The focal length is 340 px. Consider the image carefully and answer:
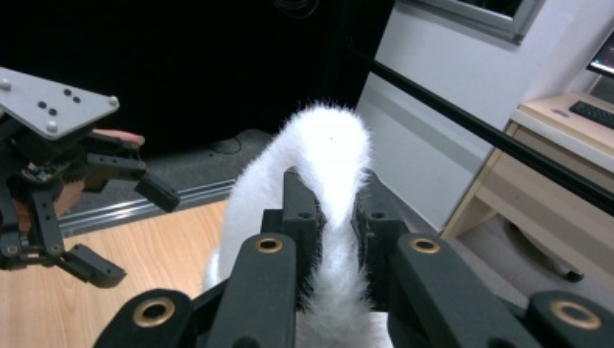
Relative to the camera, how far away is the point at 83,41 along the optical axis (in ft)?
3.661

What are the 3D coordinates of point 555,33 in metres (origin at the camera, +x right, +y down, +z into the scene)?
(0.793, -0.449, 1.088)

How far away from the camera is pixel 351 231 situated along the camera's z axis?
9.1 cm

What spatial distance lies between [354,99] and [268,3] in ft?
1.737

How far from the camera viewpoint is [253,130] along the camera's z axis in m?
2.045

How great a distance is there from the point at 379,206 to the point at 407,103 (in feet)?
5.192

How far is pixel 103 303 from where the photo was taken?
470 mm

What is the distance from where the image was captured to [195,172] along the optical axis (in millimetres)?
1654

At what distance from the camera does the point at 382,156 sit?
1756mm

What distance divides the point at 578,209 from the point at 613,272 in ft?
0.708

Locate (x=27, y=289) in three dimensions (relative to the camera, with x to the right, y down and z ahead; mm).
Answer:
(-390, 161, 461)

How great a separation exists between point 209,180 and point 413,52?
43.59 inches

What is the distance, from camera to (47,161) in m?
0.231

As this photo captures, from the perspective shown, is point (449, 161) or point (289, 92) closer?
point (449, 161)

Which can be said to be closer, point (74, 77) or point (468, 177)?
point (74, 77)

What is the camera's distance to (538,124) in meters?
1.171

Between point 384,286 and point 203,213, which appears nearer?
point 384,286

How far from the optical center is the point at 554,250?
49.04 inches

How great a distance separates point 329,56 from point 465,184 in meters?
0.786

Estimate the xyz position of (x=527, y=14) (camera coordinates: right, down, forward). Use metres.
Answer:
(0.722, -0.522, 1.113)

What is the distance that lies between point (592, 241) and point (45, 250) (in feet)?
4.831

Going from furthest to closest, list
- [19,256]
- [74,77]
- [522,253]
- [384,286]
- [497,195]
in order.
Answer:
[522,253] > [497,195] > [74,77] > [19,256] > [384,286]

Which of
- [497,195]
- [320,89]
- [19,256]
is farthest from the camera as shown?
[320,89]
